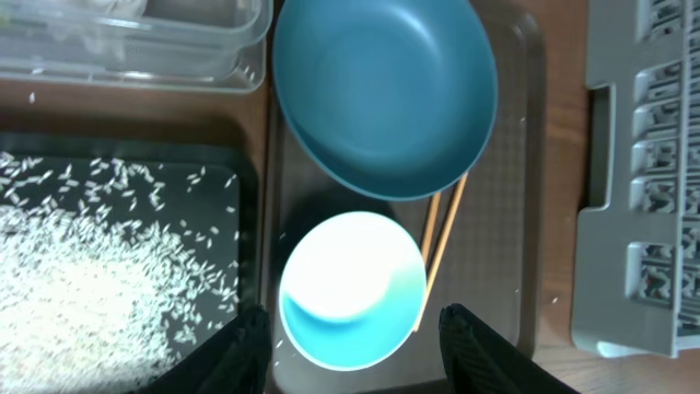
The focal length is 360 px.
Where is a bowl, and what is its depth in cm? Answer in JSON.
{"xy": [353, 275], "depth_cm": 31.8}
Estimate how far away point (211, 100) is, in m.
0.279
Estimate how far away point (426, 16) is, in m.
0.324
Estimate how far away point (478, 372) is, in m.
0.064
